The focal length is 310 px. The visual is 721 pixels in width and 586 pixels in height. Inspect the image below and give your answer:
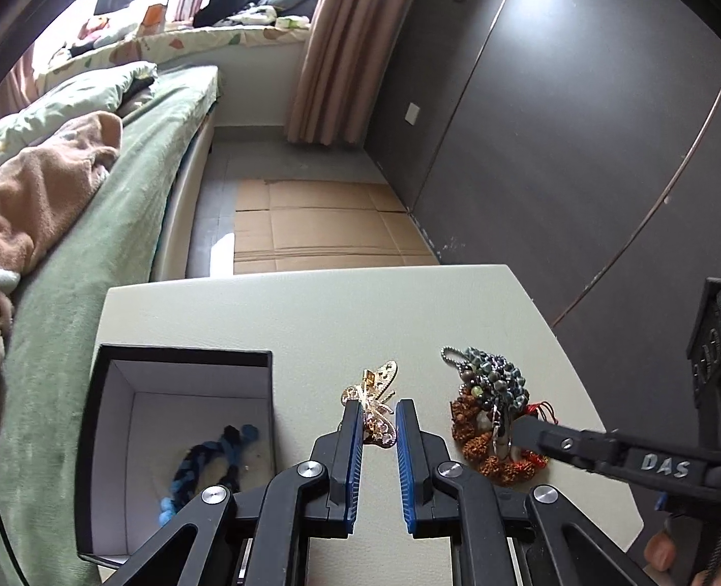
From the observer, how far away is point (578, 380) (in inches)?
10.24

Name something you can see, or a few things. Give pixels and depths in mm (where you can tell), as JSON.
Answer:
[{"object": "box", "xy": [121, 432], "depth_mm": 134}, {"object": "blue braided band", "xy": [212, 463]}, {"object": "desk", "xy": [299, 320], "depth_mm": 241}, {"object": "gold brooch", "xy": [375, 402], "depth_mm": 122}]

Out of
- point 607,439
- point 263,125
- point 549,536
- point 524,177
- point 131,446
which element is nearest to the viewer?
point 549,536

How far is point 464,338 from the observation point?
0.267 m

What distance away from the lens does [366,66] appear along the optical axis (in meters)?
1.210

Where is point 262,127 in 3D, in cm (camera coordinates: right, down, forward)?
(-51.6, -87.4, 141.9)

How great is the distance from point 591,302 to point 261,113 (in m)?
1.609

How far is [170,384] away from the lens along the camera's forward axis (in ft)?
0.526

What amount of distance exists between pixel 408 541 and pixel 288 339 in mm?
164

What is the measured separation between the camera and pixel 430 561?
0.447ft

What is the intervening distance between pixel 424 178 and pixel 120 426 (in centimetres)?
118.3

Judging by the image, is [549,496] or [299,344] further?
[299,344]

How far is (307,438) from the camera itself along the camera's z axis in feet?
0.594

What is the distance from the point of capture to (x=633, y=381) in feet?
1.402

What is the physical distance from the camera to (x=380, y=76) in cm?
128.3

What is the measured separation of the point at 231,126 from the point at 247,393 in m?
1.632

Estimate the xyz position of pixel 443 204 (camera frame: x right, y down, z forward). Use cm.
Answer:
(28.4, -31.3, 103.5)

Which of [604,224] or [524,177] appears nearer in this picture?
[604,224]
